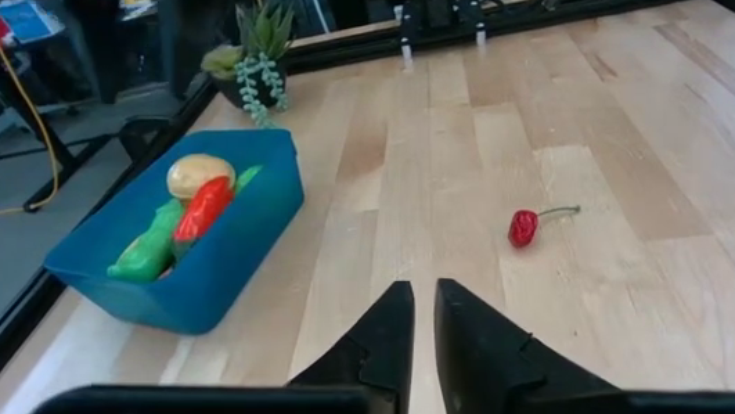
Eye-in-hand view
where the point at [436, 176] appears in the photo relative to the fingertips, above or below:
above
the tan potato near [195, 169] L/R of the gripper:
left
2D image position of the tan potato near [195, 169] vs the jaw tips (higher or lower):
higher
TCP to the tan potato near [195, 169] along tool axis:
26.8 centimetres
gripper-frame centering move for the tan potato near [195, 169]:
left by 16.7 centimetres; down by 2.8 centimetres
